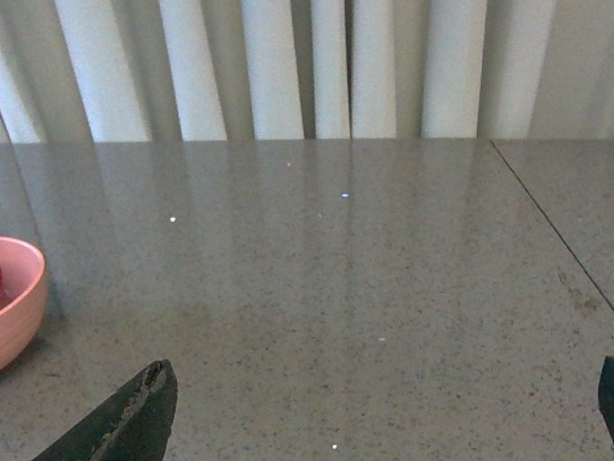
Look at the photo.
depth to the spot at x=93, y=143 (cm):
75.2
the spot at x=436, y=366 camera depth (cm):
33.3
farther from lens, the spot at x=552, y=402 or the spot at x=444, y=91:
spot at x=444, y=91
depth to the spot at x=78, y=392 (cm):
32.6
